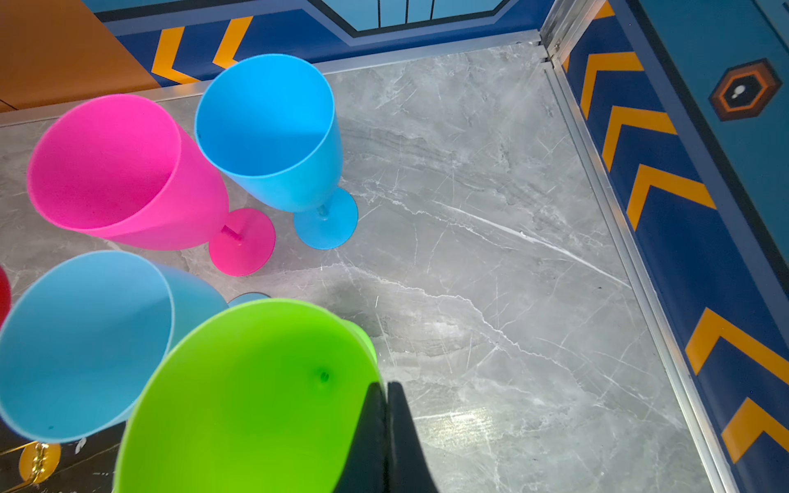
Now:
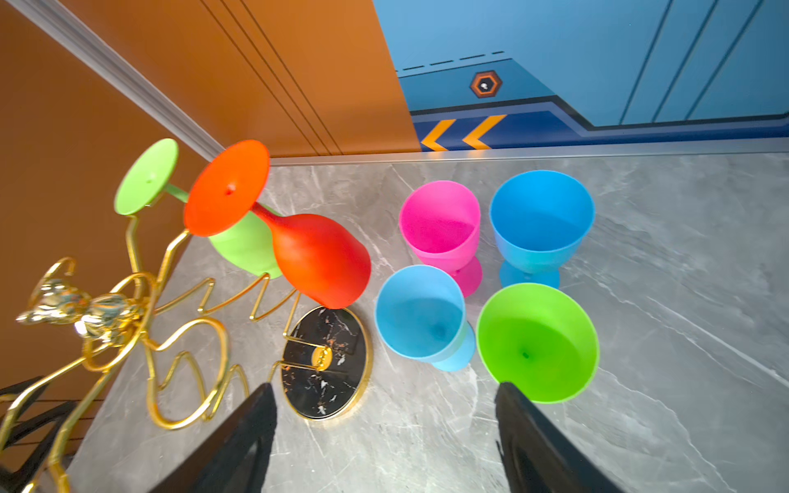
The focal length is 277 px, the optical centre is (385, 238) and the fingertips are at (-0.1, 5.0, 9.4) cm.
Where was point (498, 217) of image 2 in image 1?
[211, 141]
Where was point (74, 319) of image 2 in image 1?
out of view
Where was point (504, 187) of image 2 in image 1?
[208, 91]
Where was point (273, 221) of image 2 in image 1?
out of view
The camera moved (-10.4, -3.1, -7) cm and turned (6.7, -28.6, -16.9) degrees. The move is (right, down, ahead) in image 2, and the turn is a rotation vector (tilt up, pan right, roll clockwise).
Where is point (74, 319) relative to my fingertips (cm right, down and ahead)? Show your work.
Match in image 1: out of view, so can't triangulate
Depth ≈ 17.6 cm
Right of the camera ≈ -19.8 cm
Down from the camera ≈ 4.9 cm
Offset = (right, down, depth) - fingertips = (-19.8, 4.9, 17.6) - (-0.1, 5.0, 9.4) = (-19.7, -0.1, 8.2) cm
Is that point where the fingertips would close? no
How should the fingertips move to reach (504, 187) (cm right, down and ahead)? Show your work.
Match in image 1: (208, 91)
Lens distortion: small
Corrected for the turn = (208, 91) rotated by (-6.7, 28.6, 16.9) degrees = (404, 127)
Disparity in x = 404 - 504 = -100 px
Pixels from centre = 404 - 385 = 19 px
Depth = (focal length * move right - pixels from centre * move ahead) / disparity = (277 * (-10.4) - 19 * (-7)) / (-100) = (-2880.8 - (-133)) / (-100) = -2747.8 / (-100) = 27.5 cm
Right of the camera ≈ 11.8 cm
Down from the camera ≈ -4.8 cm
Offset = (right, down, depth) - fingertips = (11.8, -4.8, 27.5) - (-0.1, 5.0, 9.4) = (11.9, -9.8, 18.1) cm
Is that point where the fingertips would close? no
